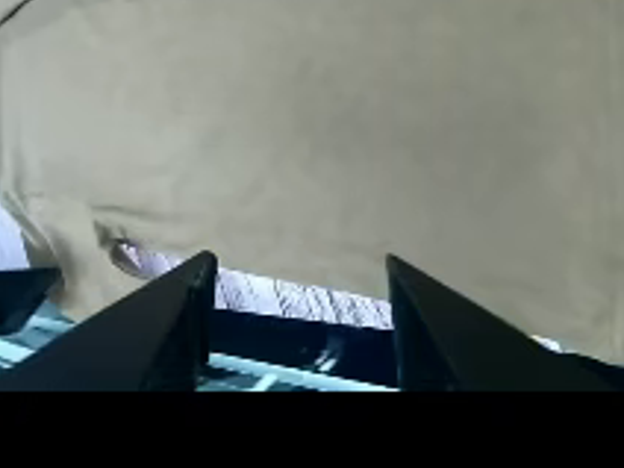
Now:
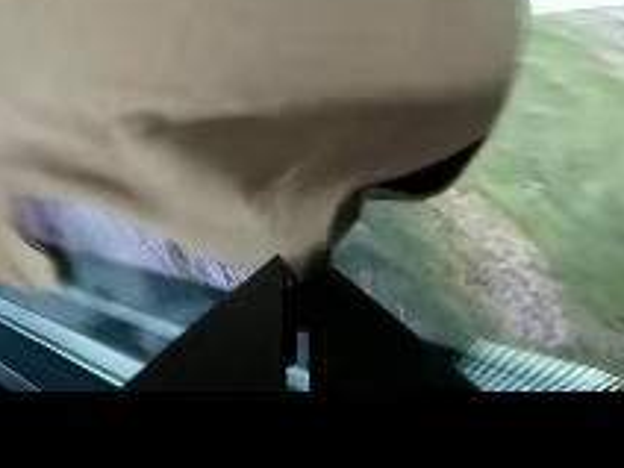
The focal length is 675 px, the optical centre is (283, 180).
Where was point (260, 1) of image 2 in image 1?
[434, 78]
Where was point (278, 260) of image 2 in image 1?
on the gripper
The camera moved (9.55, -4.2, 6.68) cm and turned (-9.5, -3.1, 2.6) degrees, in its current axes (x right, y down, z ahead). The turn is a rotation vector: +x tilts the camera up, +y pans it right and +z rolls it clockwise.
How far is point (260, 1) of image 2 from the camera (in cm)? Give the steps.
Same point in image 1: (434, 78)
Lens distortion: small
Without the rotation = (434, 78) rotated by (9.5, 3.1, -2.6) degrees = (472, -51)
Disparity in x = 472 - 260 = 212 px
Pixels from centre = 472 - 283 = 189 px
Depth = (focal length × move right - pixels from centre × move ahead) / disparity = (675 × 9.55 - 189 × 6.68) / 212 = (6446.25 - 1262.52) / 212 = 5183.73 / 212 = 24.5 cm
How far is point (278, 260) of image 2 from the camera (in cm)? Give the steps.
Same point in image 1: it moves with the camera, so can't triangulate
Estimated depth ≈ 18.7 cm
